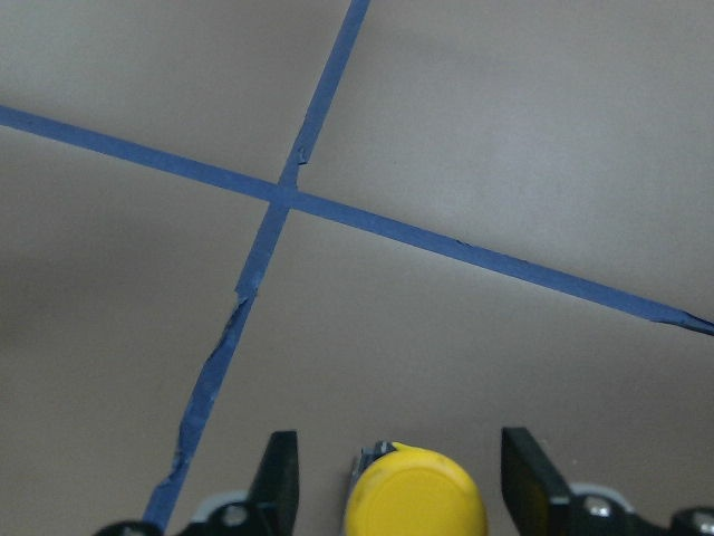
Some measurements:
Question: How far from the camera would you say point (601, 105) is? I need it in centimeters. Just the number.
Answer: 28.1

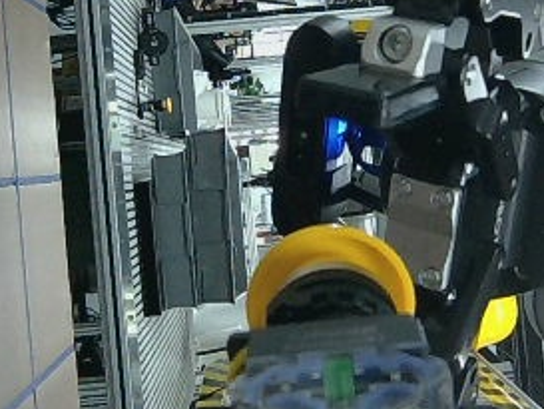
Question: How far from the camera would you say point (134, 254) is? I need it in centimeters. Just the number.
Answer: 198.5

